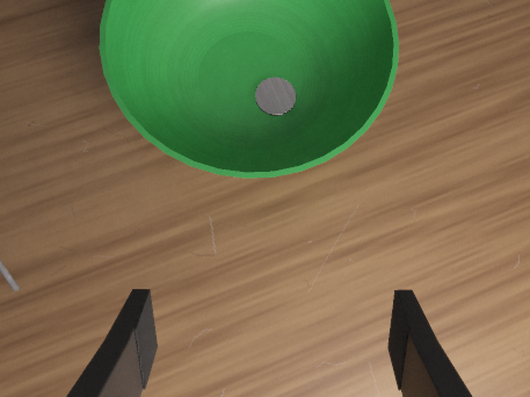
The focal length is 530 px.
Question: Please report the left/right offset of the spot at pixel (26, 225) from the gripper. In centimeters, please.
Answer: 14.1cm to the left

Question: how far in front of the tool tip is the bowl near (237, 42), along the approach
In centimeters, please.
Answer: 22.2cm

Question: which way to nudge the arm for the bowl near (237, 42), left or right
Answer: left

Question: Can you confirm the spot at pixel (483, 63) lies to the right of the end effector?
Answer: yes

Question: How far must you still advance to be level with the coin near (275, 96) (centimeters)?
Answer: 19.6cm

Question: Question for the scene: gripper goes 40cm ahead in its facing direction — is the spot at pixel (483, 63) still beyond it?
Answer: no

